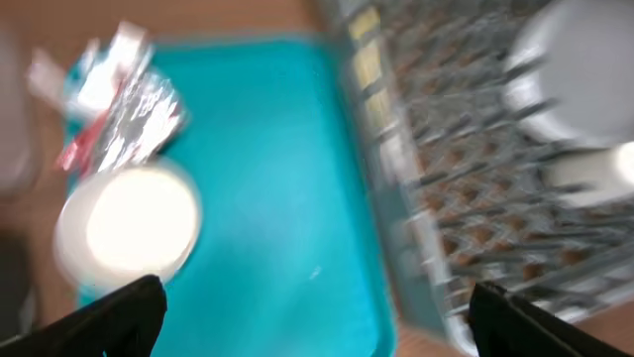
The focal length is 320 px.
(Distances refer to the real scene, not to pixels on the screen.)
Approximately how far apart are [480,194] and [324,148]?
212 mm

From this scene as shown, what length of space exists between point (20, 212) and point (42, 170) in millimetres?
46

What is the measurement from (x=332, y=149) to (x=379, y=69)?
0.377 ft

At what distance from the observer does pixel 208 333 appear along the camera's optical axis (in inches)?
12.94

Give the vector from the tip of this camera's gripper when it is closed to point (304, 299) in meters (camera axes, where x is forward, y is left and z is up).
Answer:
(0.257, 0.013, -0.098)

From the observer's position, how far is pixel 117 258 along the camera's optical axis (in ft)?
1.038

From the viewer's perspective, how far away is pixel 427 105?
1.387ft

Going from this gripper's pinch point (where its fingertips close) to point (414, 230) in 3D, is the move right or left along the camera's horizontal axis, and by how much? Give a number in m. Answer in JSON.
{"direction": "right", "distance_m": 0.094}

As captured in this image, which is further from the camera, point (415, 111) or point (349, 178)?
point (415, 111)

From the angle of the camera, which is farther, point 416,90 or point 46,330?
point 416,90

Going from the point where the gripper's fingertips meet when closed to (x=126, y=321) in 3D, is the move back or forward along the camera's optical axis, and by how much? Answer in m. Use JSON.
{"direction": "back", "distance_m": 0.019}

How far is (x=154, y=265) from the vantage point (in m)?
0.326

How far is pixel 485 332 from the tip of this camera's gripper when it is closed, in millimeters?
48

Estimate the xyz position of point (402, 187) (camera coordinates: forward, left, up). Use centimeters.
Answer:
(31.6, -8.3, -0.8)

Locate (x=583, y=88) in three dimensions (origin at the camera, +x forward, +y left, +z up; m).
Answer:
(0.379, -0.317, 0.108)

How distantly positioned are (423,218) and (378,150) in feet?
0.289

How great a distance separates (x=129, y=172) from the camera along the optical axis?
1.059 feet

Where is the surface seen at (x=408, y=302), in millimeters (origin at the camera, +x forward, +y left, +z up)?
(341, -97, -131)

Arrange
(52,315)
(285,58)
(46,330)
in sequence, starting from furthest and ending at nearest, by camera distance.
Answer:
(285,58) > (52,315) > (46,330)

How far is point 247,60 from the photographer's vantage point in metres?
0.400

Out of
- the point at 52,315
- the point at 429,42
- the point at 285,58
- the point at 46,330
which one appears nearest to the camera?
the point at 46,330

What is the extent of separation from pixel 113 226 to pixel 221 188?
112 mm

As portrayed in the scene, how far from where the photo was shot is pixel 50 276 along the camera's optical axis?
31.4cm

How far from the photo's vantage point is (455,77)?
44.1 centimetres

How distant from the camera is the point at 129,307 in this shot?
78 mm

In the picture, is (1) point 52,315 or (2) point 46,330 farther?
(1) point 52,315

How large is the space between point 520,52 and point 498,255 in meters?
0.264
